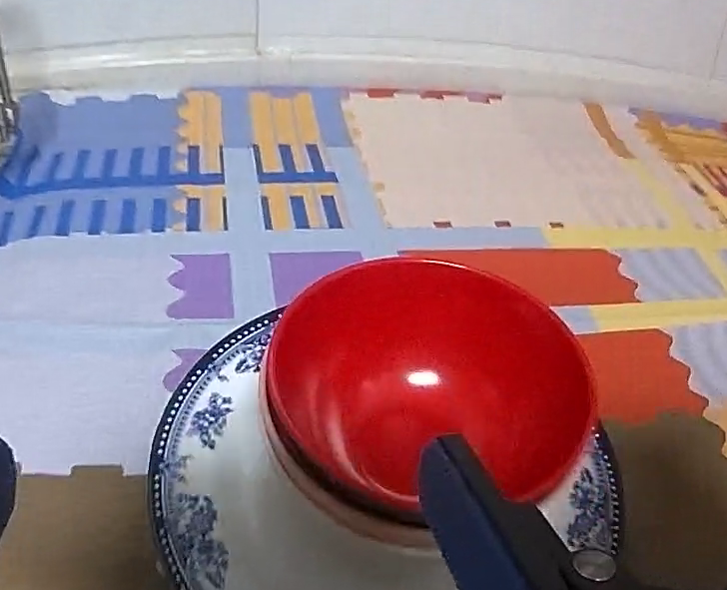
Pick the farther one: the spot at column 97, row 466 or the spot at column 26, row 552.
The spot at column 97, row 466.
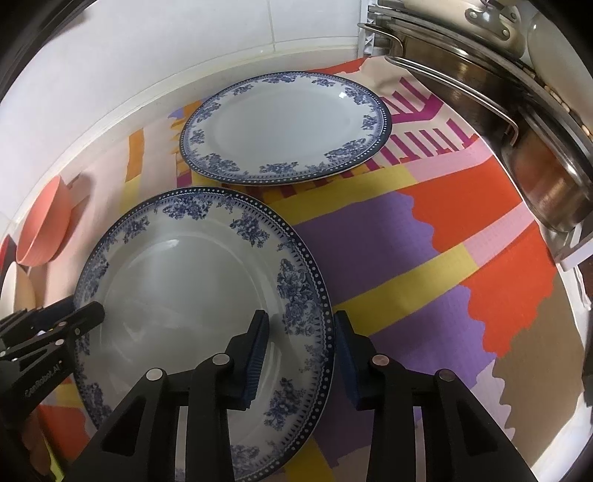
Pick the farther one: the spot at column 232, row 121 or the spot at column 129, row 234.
The spot at column 232, row 121.
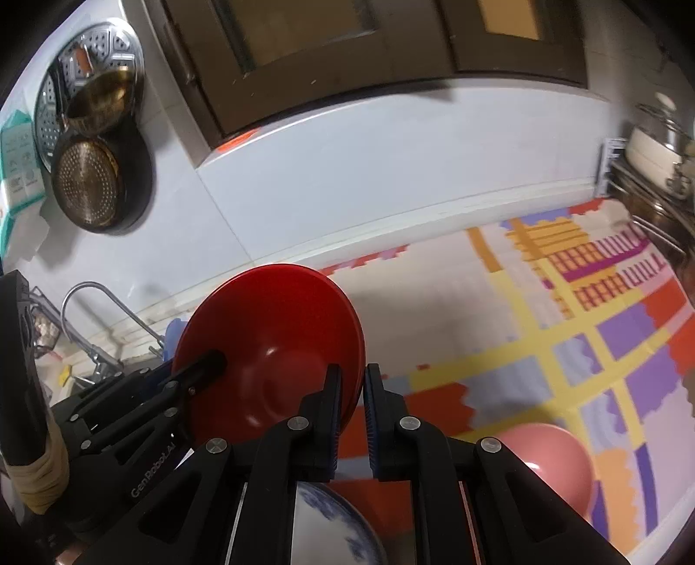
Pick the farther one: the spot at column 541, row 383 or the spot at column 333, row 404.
The spot at column 541, row 383.
